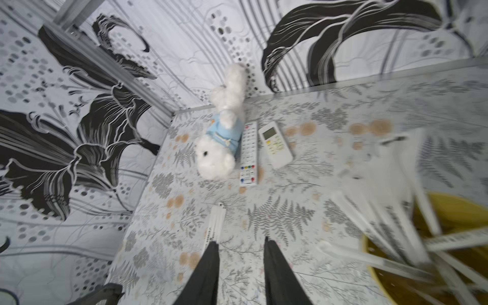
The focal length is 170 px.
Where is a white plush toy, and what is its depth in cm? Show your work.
Location: (216, 147)
Edge pixels: (209, 179), (236, 63)
Span in the image = sqrt((236 - 209)**2 + (179 - 63)**2) = 119 px
Actual span ~ 30.3 cm
Depth = focal length * actual span / span in the image = 170 * 30.3 / 119 = 43.3 cm
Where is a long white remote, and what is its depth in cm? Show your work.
Location: (248, 175)
Edge pixels: (248, 185), (250, 122)
Span in the image = sqrt((250 - 248)**2 + (185 - 122)**2) = 63 px
Actual span ~ 17.7 cm
Depth = focal length * actual span / span in the image = 170 * 17.7 / 63 = 47.8 cm
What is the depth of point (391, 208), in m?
0.165
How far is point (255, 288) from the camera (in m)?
0.352
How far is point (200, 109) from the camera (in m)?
0.705
